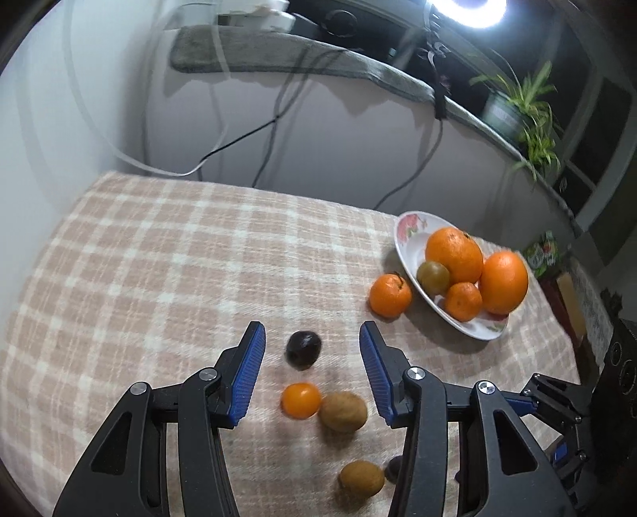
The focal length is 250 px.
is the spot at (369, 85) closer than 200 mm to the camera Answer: no
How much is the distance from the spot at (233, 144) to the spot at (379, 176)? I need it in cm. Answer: 27.9
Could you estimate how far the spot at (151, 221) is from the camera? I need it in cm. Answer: 19.5
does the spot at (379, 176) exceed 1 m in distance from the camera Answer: no
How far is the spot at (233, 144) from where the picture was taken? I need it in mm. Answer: 371
